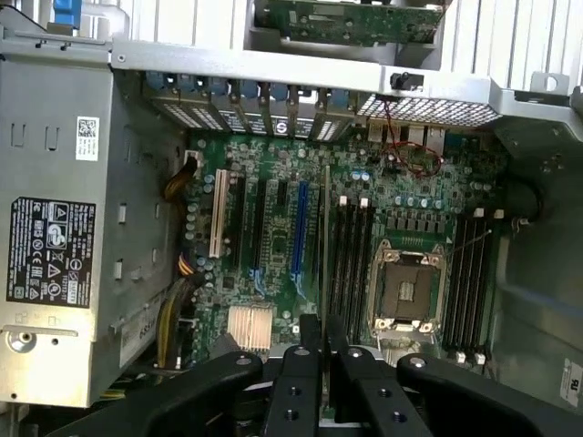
Q1. Who's farther from the camera here, pixel (x=228, y=185) or pixel (x=209, y=69)?
[A] pixel (x=209, y=69) [B] pixel (x=228, y=185)
A1. [B]

Q2. Length of the straight line joining pixel (x=513, y=123) and pixel (x=377, y=337)?
[A] 19.1 inches [B] 9.2 inches
A2. [B]

Q3. What distance is pixel (x=377, y=337) from the camera at?
[A] 14.6 inches [B] 26.5 inches
A3. [A]

